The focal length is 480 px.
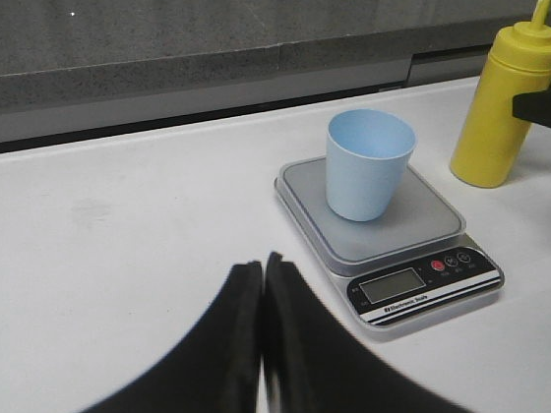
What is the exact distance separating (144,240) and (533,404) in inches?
13.74

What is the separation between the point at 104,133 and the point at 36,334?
28.4cm

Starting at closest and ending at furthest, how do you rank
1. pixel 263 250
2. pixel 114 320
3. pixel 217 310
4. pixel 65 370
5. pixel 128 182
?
pixel 217 310 → pixel 65 370 → pixel 114 320 → pixel 263 250 → pixel 128 182

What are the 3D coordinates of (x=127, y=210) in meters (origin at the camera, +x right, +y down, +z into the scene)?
(-0.152, 0.004, 0.493)

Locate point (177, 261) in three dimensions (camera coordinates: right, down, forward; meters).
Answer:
(-0.091, 0.051, 0.449)

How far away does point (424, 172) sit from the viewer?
571 mm

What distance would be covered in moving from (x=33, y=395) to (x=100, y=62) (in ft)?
1.129

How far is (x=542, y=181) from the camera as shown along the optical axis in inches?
22.40

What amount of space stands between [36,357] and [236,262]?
0.178 meters

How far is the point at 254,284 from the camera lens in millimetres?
112

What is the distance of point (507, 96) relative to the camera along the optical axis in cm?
47.9

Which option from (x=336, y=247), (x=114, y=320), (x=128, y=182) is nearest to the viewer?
(x=114, y=320)

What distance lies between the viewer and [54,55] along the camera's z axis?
53.2cm

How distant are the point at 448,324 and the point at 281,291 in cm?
35.2

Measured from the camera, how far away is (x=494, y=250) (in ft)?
1.586

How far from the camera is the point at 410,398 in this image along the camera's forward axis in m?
0.064

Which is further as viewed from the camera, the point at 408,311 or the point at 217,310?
the point at 408,311

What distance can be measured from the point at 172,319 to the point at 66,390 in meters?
0.091

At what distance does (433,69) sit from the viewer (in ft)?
2.403

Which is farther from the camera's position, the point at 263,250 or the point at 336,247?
the point at 263,250

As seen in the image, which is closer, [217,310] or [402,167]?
[217,310]

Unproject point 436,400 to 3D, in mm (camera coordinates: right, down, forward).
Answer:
(20, 25, 64)

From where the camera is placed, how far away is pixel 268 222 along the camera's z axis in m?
0.494
